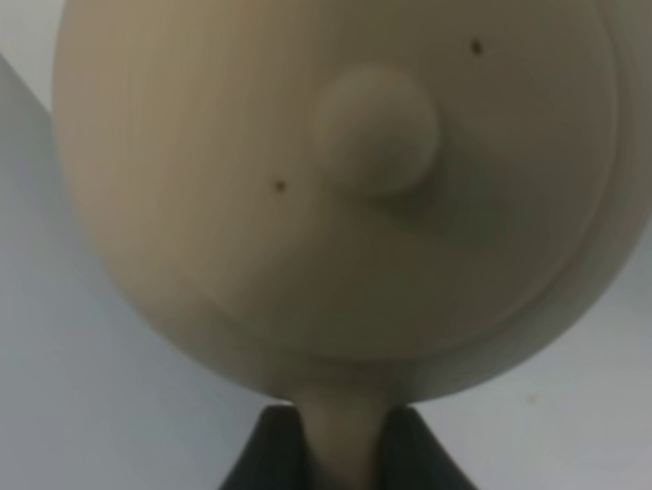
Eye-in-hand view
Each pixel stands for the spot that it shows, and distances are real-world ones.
Q: The spot at pixel x=100, y=124 to the spot at pixel x=275, y=172, how far?
A: About 2.2 centimetres
Q: Camera distance of the spot at pixel x=396, y=236?
A: About 9.5 centimetres
Q: What distance is the spot at pixel x=340, y=367 from the camera at?
A: About 10.1 centimetres
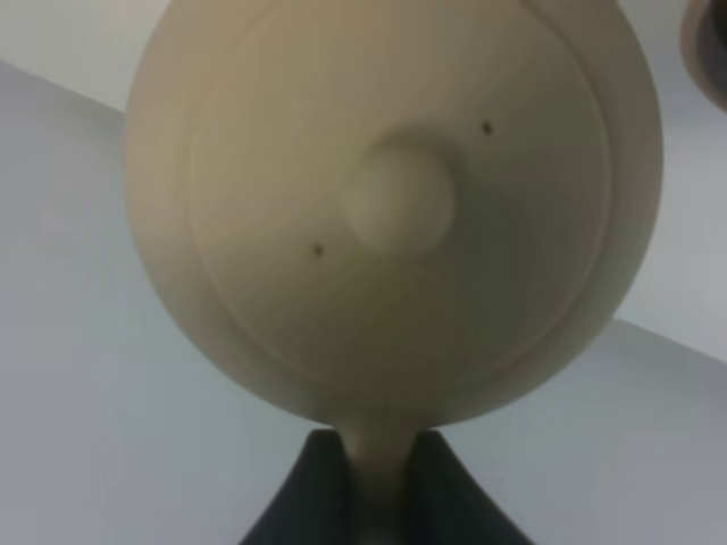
Q: The spot at pixel x=22, y=417 to the spot at pixel x=266, y=33, how far?
A: About 30.1 centimetres
Q: Camera distance of the spot at pixel x=93, y=63?
A: About 32.7 centimetres
Q: What distance is the spot at pixel x=705, y=439 from the camera at?
A: About 33.5 centimetres
